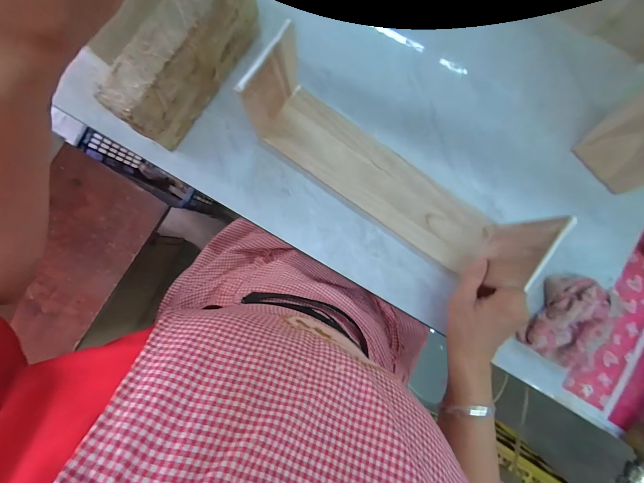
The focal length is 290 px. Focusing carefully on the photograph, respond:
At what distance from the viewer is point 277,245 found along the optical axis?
0.46 meters

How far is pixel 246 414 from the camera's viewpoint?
0.500ft

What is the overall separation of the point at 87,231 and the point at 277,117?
1.675ft

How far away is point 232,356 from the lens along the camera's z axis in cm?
17.4

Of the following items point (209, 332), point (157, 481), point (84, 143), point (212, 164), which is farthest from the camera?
point (84, 143)

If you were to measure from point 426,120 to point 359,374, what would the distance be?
34.2 centimetres

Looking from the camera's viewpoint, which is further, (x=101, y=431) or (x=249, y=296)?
(x=249, y=296)

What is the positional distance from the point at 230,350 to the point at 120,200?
0.60 m

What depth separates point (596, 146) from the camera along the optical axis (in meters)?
0.38

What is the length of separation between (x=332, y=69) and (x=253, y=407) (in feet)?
1.32

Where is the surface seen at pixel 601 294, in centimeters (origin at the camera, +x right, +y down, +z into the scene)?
(36.3, 6.9, 37.5)

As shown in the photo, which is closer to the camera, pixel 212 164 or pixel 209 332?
pixel 209 332

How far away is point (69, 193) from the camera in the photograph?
627 mm

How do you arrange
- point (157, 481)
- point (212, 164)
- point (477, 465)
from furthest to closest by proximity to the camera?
1. point (212, 164)
2. point (477, 465)
3. point (157, 481)

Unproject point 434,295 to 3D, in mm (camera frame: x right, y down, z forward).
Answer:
(148, 71, 380)

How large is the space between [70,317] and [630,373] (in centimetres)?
96.9

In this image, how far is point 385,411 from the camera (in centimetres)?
18.4

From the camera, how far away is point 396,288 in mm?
387

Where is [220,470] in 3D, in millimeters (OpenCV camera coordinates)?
(-45, 101, 128)

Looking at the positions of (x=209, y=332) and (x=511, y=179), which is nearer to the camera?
(x=209, y=332)

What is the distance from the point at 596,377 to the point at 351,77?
1.744 feet

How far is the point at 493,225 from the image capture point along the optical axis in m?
0.38

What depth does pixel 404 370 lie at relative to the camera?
17.95 inches
